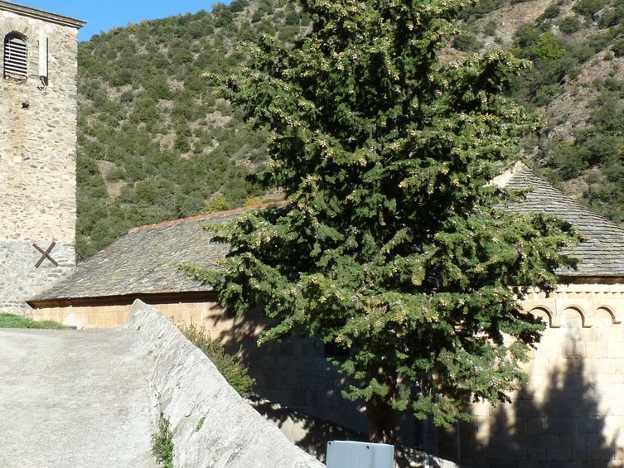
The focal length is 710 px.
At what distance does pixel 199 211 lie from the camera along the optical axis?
4730 centimetres

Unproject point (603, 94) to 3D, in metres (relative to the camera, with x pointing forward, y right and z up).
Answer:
(55.65, 22.57, 10.81)

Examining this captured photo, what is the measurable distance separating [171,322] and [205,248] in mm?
7967

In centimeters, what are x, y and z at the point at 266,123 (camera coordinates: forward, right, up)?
(993, -65, 157)

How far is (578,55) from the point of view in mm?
60140

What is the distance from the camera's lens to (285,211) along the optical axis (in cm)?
1105

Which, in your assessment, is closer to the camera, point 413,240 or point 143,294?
point 413,240

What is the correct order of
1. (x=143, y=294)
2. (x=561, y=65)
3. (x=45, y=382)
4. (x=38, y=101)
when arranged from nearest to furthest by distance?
(x=45, y=382) → (x=143, y=294) → (x=38, y=101) → (x=561, y=65)

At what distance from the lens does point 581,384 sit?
520 inches

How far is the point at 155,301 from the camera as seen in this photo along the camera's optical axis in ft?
57.9

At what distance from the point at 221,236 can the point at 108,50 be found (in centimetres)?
6638

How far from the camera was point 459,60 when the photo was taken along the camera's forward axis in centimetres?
979

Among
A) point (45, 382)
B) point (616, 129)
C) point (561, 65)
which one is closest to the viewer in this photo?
point (45, 382)

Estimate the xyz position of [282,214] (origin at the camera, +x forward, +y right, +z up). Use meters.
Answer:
(10.58, -0.44, 0.29)

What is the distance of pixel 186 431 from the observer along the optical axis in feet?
21.0

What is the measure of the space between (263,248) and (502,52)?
4122 mm

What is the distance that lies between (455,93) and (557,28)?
61.6m

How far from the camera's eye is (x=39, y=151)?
72.9ft

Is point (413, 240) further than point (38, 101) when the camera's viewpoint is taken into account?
No

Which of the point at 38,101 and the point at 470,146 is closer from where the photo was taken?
the point at 470,146

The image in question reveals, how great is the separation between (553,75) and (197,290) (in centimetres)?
5186

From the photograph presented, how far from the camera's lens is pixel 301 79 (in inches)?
396

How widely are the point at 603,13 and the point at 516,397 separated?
59.4 meters
